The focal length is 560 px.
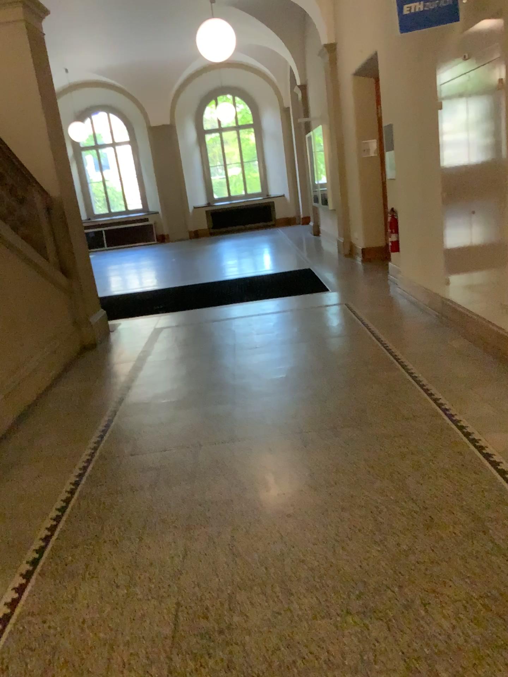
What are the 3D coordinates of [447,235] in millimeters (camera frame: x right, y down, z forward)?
(1532, -755, 4445)

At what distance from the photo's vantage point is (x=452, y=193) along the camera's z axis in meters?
4.22

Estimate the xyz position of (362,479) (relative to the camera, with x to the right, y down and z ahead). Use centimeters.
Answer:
(52, 70, 268)

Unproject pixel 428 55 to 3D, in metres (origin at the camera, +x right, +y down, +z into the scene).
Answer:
(1.31, -2.05, 4.19)

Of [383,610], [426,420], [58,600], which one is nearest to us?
[383,610]

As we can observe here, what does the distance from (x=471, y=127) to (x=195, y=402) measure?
8.73 ft

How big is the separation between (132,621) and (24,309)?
3.02 meters

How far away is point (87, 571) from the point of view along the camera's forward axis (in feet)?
7.47

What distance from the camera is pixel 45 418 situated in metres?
3.96

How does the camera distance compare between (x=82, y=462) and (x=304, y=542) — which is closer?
(x=304, y=542)

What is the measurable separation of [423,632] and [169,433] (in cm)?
201

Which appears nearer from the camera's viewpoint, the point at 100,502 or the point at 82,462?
the point at 100,502

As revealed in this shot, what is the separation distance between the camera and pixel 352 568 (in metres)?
2.09

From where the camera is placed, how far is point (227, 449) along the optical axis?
3.16 metres

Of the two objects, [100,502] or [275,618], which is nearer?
[275,618]

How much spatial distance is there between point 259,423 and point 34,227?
2.76 metres

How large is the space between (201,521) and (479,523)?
1.17 m

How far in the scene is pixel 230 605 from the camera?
6.53 ft

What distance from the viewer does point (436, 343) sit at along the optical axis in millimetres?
4367

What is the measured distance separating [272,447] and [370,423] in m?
0.59

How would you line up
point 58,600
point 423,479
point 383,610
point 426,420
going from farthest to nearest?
point 426,420
point 423,479
point 58,600
point 383,610

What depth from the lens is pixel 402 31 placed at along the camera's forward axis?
3900 mm

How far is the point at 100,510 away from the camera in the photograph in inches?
106
